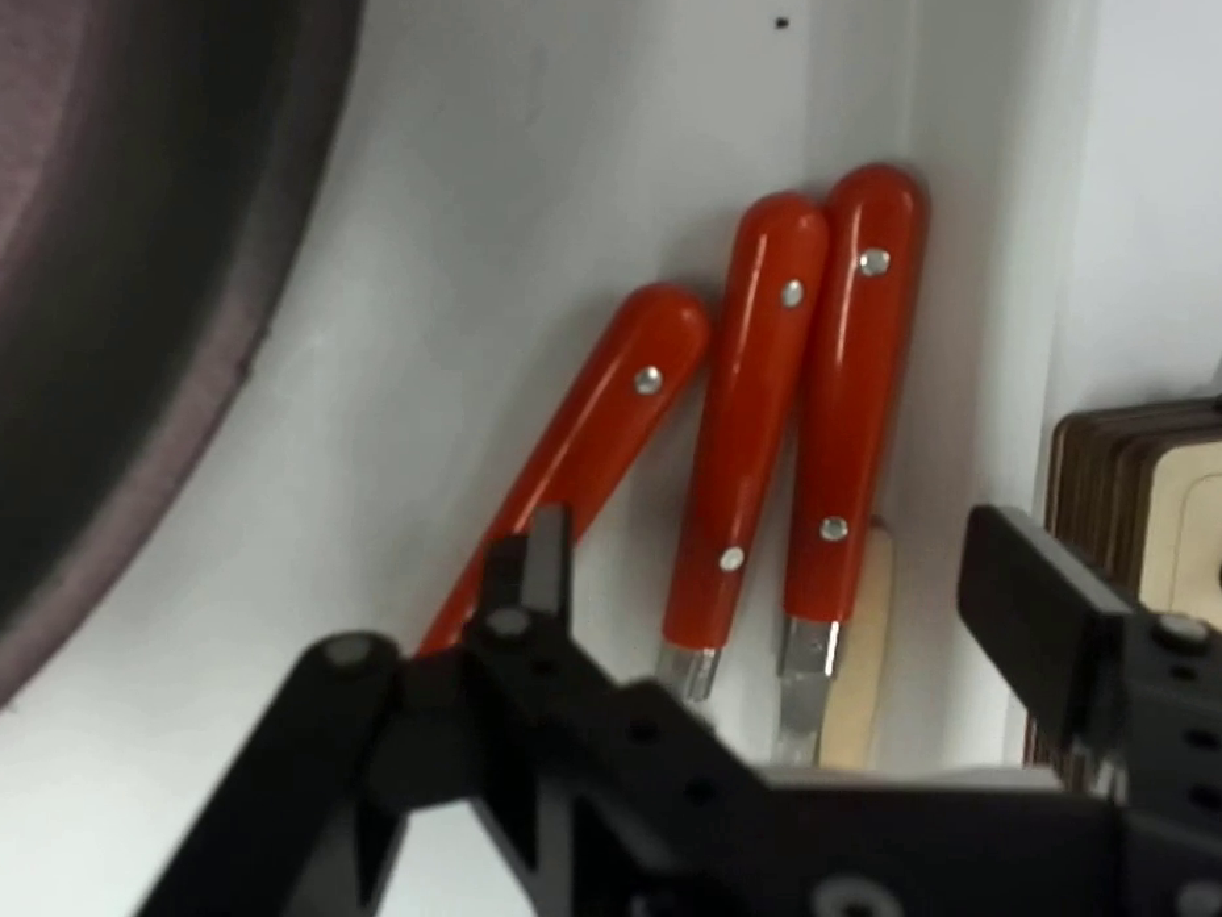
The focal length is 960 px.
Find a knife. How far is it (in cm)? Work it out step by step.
Position in the image: (649, 353)
Endpoints: (530, 456), (604, 502)
Size in pixels = sqrt((604 - 530)^2 + (502 - 456)^2) = 87 px
Actual size: about 1.5 cm
Distance = focal length * actual size / size in pixels = 960 * 1.5 / 87 = 16.6 cm
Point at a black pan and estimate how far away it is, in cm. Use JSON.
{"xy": [41, 132], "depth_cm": 15.0}
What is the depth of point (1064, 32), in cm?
15.0
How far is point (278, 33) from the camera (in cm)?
12.3
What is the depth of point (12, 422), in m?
0.14
